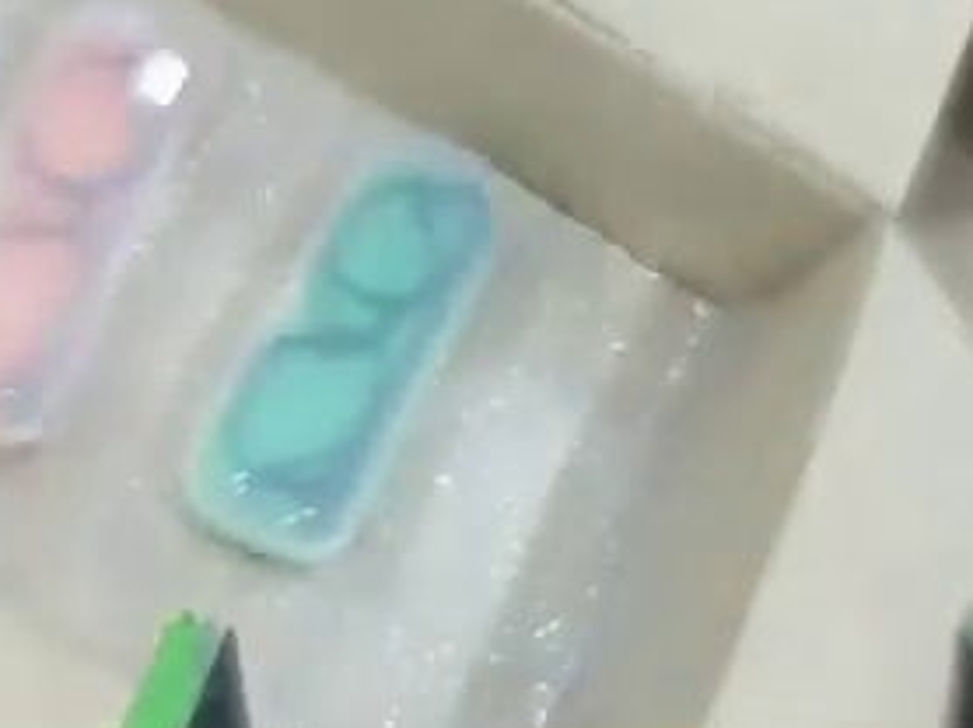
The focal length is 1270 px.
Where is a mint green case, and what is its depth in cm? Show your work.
Pixel: (341, 348)
Edge pixels: (242, 548), (440, 177)
Apparent size = sqrt((440 - 242)**2 + (548 - 177)**2) = 421 px
Physical size ~ 15.5 cm
Distance = focal length * physical size / apparent size = 1270 * 15.5 / 421 = 46.8 cm
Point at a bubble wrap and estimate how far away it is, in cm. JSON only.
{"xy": [481, 488], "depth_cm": 45.5}
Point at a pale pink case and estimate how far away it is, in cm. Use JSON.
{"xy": [29, 232], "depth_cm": 43.0}
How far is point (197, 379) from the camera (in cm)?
43.4
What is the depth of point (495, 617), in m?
0.438
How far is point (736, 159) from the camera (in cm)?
44.8
